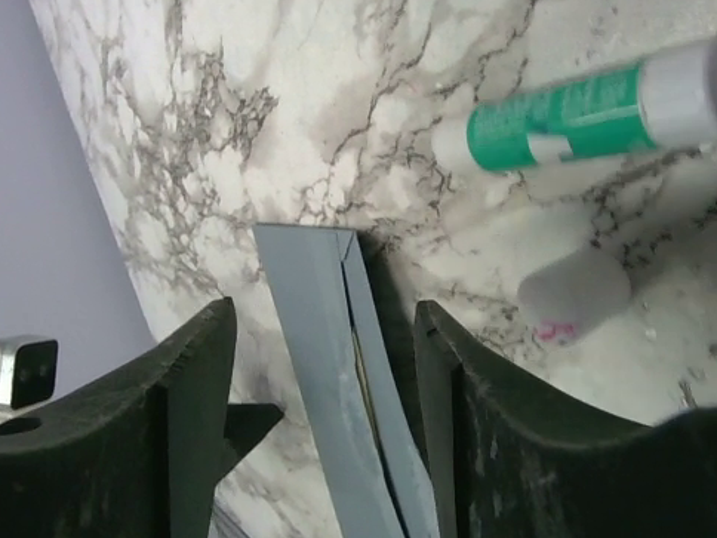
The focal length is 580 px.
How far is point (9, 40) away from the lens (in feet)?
2.42

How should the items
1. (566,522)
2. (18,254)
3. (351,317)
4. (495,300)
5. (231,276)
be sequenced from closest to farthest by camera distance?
(566,522), (495,300), (351,317), (231,276), (18,254)

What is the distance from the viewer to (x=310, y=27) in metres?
0.22

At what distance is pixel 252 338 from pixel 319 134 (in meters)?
0.21

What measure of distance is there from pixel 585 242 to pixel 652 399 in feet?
0.15

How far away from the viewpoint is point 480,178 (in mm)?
177

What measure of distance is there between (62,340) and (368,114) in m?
0.68

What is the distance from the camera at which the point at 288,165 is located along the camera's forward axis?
0.28 meters

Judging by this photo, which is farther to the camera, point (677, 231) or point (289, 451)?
point (289, 451)

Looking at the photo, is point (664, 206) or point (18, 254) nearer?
point (664, 206)

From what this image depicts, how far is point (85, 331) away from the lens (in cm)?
76.2

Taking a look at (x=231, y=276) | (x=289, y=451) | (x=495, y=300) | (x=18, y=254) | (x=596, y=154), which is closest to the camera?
(x=596, y=154)

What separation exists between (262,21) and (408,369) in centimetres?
16.6

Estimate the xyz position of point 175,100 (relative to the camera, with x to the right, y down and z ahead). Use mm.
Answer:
(-122, -112, 379)

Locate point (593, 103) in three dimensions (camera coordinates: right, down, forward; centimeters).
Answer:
(4.9, -3.4, 11.9)

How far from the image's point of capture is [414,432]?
266 mm

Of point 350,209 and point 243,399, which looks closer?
point 350,209

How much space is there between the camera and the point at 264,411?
1.353 ft

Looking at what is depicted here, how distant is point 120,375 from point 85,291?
739mm

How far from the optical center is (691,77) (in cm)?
10.1

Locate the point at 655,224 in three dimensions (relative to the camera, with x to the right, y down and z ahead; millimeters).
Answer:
(70, -10, 136)

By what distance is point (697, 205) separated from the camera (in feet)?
0.41

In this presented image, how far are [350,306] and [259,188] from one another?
0.292ft
